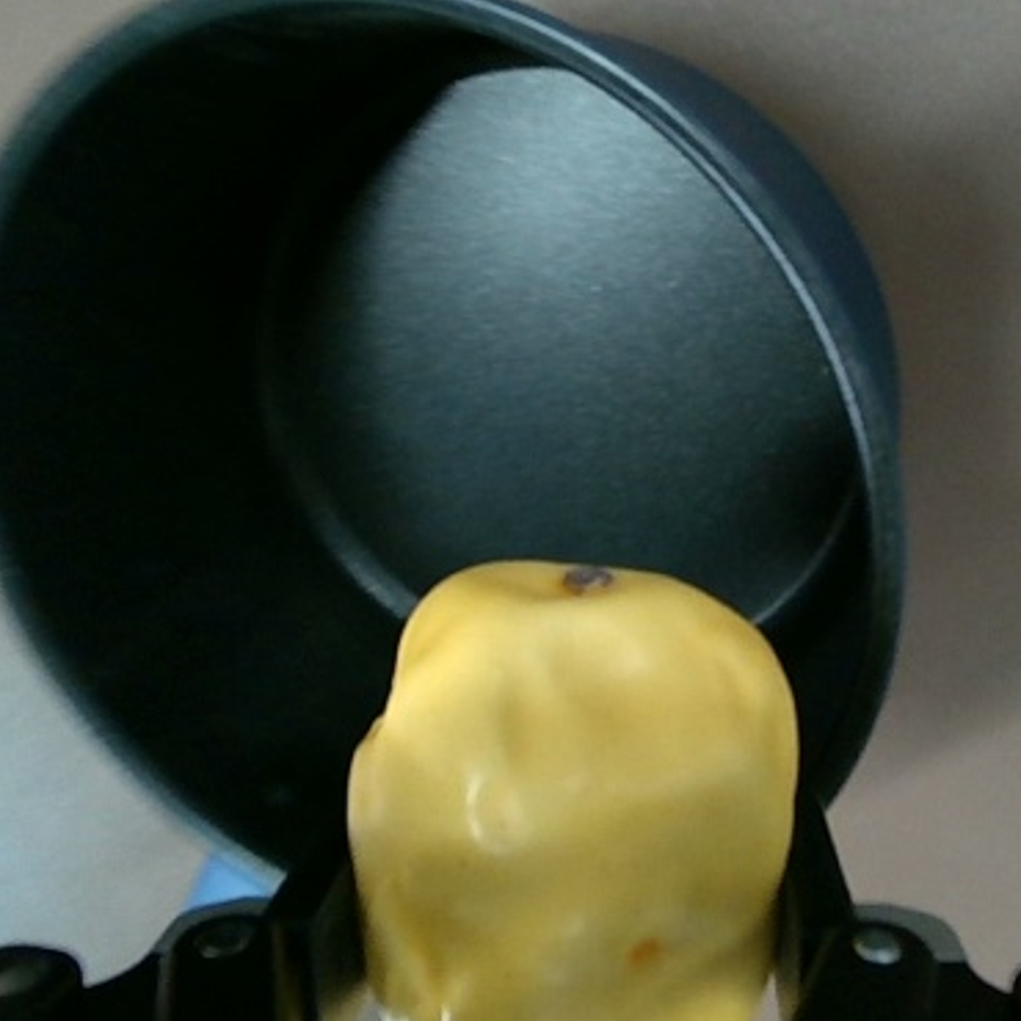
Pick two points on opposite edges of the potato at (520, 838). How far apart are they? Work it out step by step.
Actual span: about 5.1 cm
Opposite edges: (349, 838), (790, 838)
Span in pixels = 790 - 349 = 441 px
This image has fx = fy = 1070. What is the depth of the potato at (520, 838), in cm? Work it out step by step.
Depth = focal length * actual span / span in pixels = 1070 * 5.1 / 441 = 12.4 cm
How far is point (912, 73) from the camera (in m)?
0.206
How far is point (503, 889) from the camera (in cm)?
11.4
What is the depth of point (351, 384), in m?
0.237
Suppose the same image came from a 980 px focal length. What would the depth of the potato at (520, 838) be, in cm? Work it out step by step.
Depth = focal length * actual span / span in pixels = 980 * 5.1 / 441 = 11.3 cm
